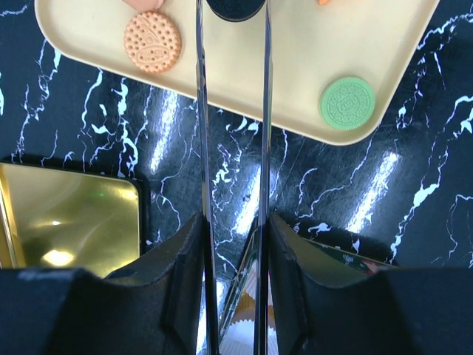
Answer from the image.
Input: Suppose the tray at pixel (366, 40) gets nudged to the right in the picture; would it end up more centred?
1) yes
2) no
Output: 2)
Input: After mirroring the image top-to-bottom, on which side of the gripper, left or right, would the orange cookie at pixel (153, 46) sit?
1) right
2) left
Output: 2)
